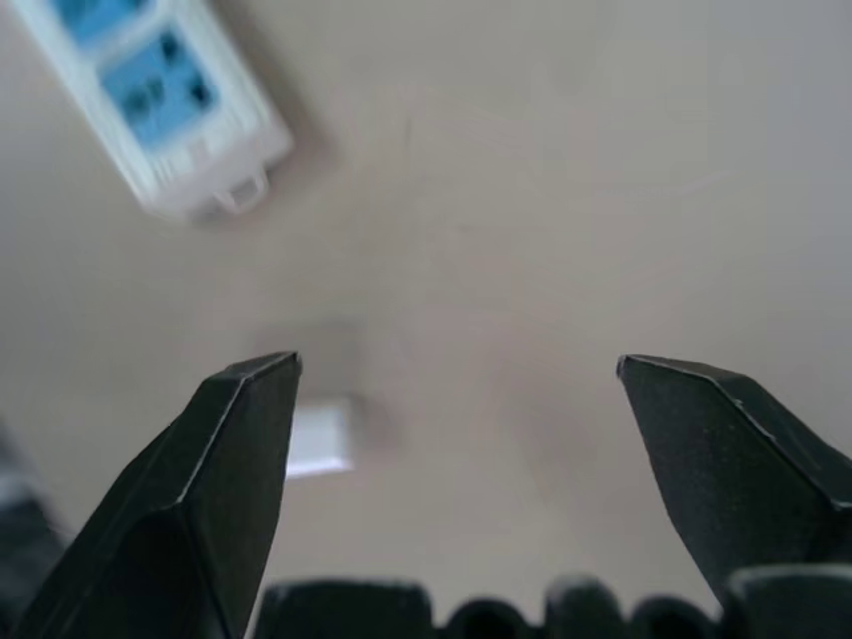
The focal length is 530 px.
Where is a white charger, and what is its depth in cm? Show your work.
Location: (155, 73)
Opposite edges: (93, 129), (229, 40)
Span in the image = √((229 − 93)² + (129 − 40)²) = 163 px
Actual span ≈ 5.5 cm
Distance = focal length × actual span / span in the image = 530 × 5.5 / 163 = 17.9 cm
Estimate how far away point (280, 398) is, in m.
0.091
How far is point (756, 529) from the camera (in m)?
0.067
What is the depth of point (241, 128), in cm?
18.1
